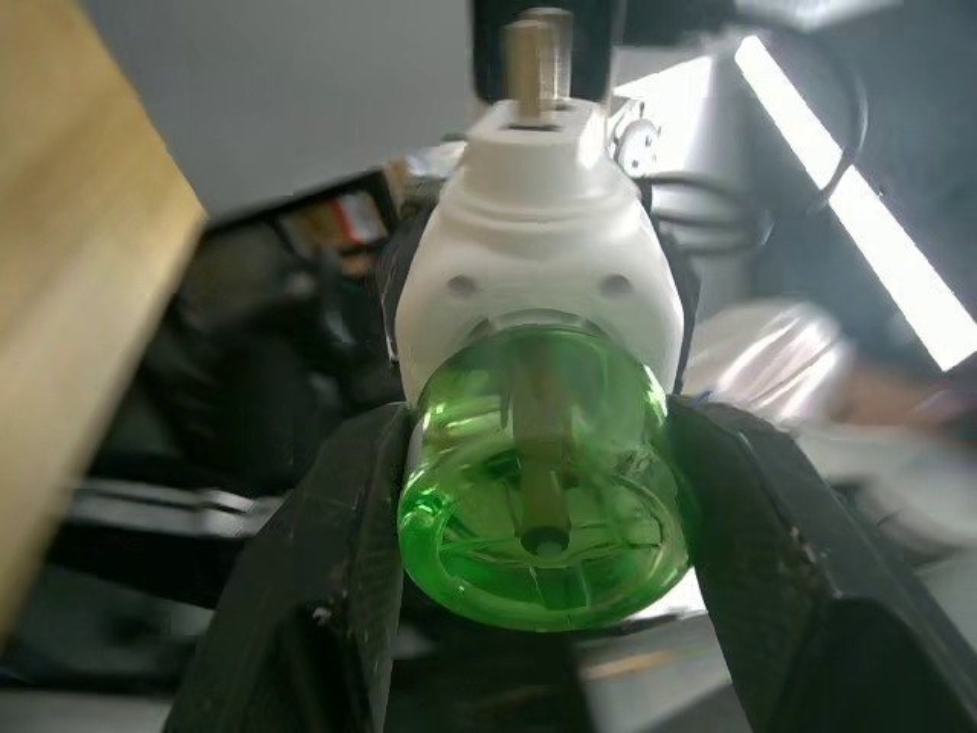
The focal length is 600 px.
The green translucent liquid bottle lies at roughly 78 millimeters from the camera.
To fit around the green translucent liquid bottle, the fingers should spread 39 millimeters.
